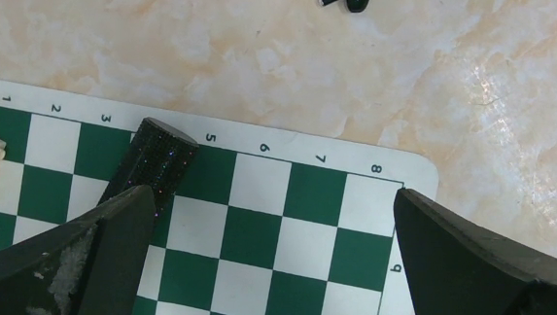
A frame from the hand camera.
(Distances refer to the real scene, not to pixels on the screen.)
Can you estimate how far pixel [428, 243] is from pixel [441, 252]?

Approximately 1.0 cm.

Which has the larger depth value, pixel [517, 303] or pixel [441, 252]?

Pixel [441, 252].

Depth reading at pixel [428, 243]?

Approximately 11.8 cm.

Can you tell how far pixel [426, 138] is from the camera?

Approximately 27.5 cm.

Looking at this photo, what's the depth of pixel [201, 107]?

Approximately 28.3 cm.

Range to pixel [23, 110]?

Approximately 28.9 cm.

